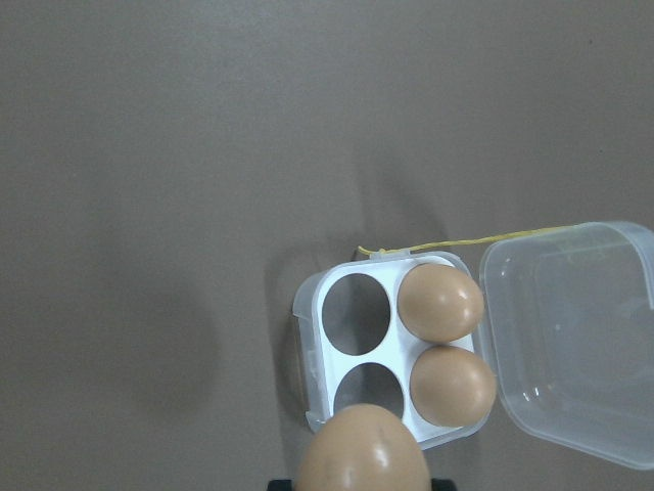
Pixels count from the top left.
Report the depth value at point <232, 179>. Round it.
about 26 centimetres
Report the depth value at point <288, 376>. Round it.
about 26 centimetres
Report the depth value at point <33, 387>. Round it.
about 21 centimetres
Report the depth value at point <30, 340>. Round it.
about 22 centimetres
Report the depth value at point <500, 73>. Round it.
about 36 centimetres
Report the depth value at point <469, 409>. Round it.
about 24 centimetres
